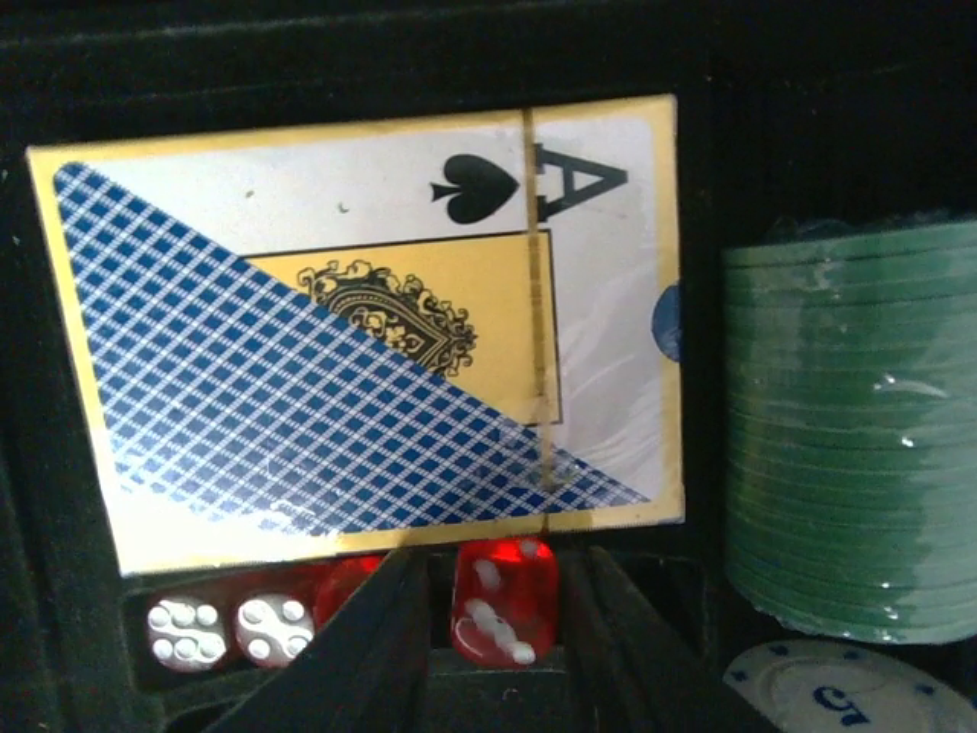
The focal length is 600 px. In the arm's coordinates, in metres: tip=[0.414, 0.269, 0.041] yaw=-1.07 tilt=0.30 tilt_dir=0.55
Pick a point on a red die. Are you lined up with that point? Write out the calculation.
Red die: at (507, 579)
Spot straight below the gripper: (496, 577)
Error right in the picture ≈ 0.002 m
Error up in the picture ≈ 0.001 m
Picture right, in the arm's axes = (cos(yaw), sin(yaw)) = (cos(-1.07), sin(-1.07)) = (0.480, -0.877)
Picture up, in the arm's axes = (-sin(yaw), cos(yaw)) = (0.877, 0.480)
Move = error right × picture right + error up × picture up = 0.002 × (0.480, -0.877) + 0.001 × (0.877, 0.480) = (0.002, -0.001) m
Goal = tip + move = (0.414, 0.269) + (0.002, -0.001) = (0.416, 0.268) m
Length of the move = √(0.002² + (-0.001)²) = 0.002 m
Lined up (within 0.02 m)? 0.002 < 0.02, so yes
